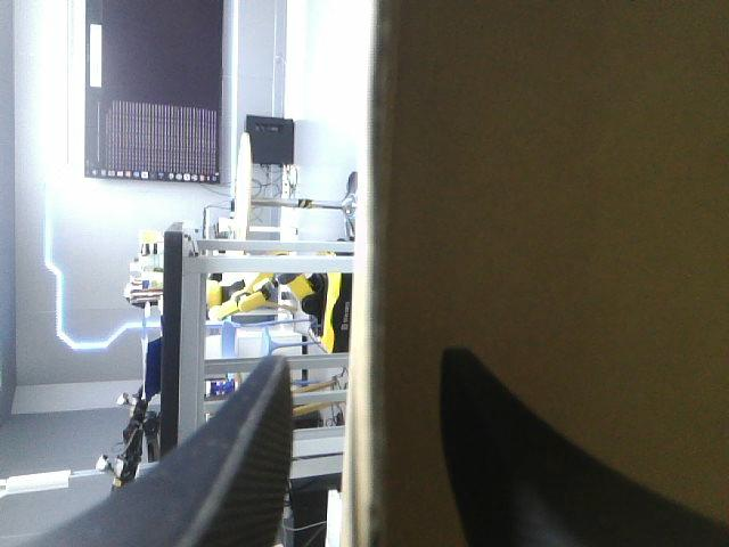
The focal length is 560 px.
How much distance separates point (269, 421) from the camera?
3.78 inches

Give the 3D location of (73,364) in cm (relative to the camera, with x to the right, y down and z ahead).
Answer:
(-313.5, 130.0, 622.3)

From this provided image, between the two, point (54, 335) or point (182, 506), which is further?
point (54, 335)

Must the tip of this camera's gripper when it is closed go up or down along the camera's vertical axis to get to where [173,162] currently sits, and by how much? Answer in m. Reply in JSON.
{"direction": "up", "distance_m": 0.954}

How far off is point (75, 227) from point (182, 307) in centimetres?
494.5

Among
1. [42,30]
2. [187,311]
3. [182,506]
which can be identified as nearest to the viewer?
[182,506]

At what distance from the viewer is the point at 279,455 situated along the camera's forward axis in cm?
10.5

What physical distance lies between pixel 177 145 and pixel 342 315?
355.7cm

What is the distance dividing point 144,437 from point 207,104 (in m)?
4.671

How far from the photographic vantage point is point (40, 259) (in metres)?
5.973

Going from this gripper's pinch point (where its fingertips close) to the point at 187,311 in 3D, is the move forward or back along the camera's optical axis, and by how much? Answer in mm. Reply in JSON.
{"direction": "forward", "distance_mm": 1665}

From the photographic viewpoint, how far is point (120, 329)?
6.324 m

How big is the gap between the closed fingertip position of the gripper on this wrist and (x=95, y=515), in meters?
0.064

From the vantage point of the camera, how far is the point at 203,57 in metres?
6.264

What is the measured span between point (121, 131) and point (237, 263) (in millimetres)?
4938

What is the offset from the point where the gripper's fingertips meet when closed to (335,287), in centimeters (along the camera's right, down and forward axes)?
(-16.4, 24.5, 355.0)

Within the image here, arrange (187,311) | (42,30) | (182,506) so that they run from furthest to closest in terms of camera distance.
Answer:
(42,30)
(187,311)
(182,506)

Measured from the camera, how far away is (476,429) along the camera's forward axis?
0.299 ft

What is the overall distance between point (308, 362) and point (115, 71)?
4.312 meters

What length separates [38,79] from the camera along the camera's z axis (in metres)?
5.768

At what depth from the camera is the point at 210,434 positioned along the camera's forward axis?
0.278 feet

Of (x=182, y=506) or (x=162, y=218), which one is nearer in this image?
(x=182, y=506)

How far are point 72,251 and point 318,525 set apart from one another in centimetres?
484.8

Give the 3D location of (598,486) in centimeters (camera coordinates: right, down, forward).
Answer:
(2.9, 2.9, 7.0)

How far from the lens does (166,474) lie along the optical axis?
0.074 meters

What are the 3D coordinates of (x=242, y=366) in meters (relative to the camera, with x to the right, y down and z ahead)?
(-0.679, 0.696, 3.245)
